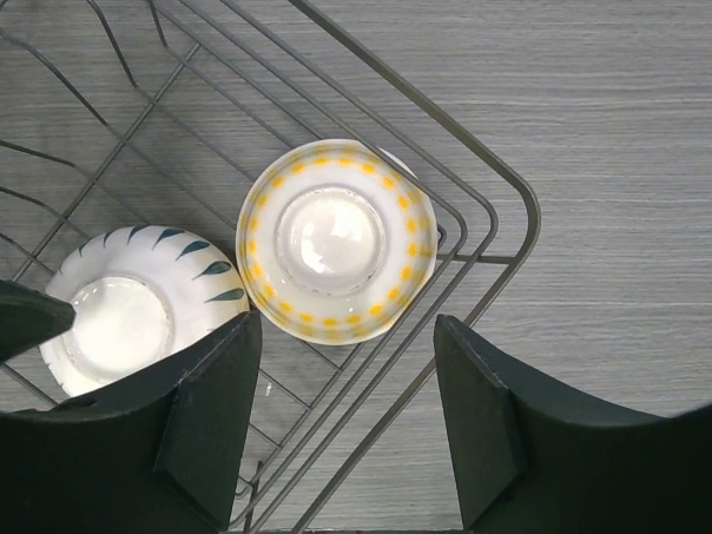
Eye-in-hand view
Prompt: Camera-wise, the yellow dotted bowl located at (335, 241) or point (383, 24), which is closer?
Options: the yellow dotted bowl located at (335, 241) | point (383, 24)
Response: the yellow dotted bowl located at (335, 241)

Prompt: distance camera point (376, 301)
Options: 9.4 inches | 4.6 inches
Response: 9.4 inches

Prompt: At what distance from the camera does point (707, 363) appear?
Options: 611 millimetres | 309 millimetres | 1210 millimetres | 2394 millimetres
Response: 309 millimetres

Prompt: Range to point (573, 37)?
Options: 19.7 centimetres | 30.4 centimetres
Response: 30.4 centimetres

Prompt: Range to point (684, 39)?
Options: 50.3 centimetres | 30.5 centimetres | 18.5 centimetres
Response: 30.5 centimetres

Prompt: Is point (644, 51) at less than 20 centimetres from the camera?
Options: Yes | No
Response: No

